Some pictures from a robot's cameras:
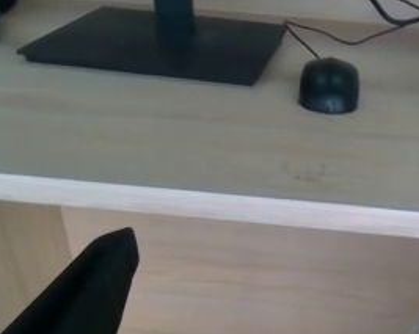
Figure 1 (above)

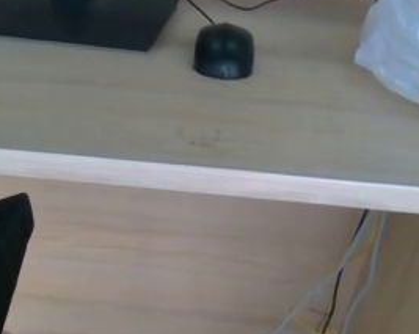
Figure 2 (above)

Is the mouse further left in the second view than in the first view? yes
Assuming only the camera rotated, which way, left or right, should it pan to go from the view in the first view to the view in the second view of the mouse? right
